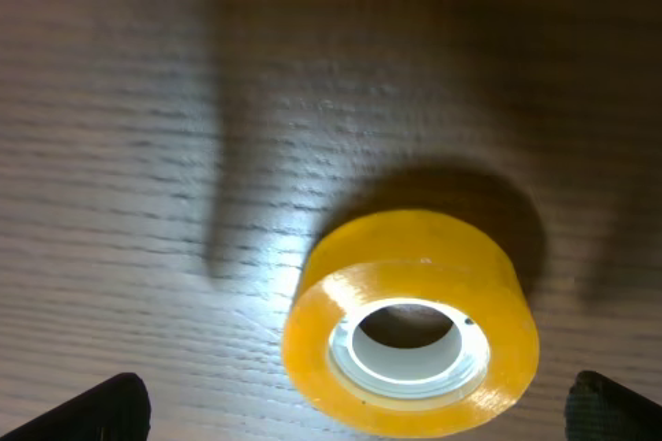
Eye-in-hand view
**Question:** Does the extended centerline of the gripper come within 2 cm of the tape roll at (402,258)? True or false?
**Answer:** false

